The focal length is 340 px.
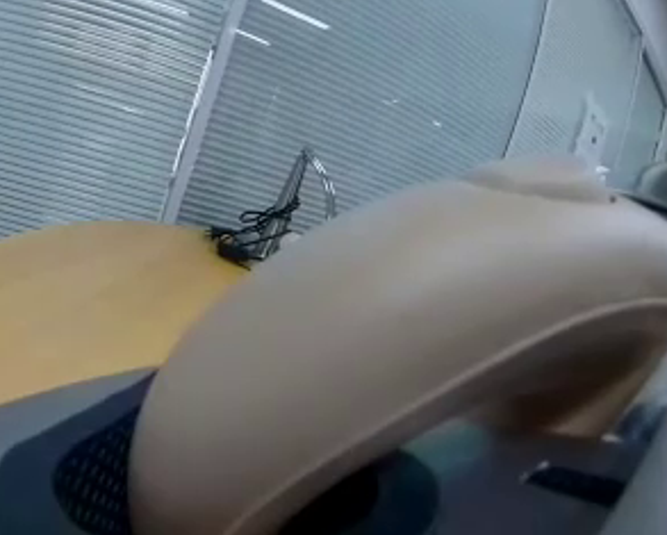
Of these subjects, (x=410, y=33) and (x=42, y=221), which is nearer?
(x=42, y=221)

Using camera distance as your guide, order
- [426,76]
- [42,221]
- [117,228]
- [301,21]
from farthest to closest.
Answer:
1. [426,76]
2. [301,21]
3. [42,221]
4. [117,228]

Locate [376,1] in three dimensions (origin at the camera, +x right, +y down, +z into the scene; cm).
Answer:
(16.7, -69.8, 79.7)

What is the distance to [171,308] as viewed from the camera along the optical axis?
40.6 cm

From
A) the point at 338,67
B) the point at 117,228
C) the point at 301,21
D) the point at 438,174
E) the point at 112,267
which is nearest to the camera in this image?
the point at 112,267

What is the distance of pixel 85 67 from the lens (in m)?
0.531

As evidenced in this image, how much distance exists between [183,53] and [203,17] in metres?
0.101

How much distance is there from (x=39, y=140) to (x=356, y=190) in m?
0.863

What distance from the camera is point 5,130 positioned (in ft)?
1.611

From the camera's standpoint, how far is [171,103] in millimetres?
673

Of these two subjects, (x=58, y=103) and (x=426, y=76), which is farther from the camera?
(x=426, y=76)

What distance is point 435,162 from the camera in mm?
1124

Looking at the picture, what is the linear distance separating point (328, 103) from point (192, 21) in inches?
16.04

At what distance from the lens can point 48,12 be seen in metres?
0.430

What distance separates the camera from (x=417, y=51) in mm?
922

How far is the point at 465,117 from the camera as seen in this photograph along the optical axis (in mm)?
1110

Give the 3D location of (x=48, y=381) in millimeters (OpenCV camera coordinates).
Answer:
(-226, 109, 220)

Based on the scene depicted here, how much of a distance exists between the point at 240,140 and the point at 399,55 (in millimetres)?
524

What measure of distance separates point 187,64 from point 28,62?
377mm

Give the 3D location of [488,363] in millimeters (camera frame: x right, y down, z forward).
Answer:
(27, 17, 62)

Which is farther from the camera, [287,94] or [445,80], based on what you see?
[445,80]

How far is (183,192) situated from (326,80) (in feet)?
1.560

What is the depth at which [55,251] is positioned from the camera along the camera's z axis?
371 millimetres
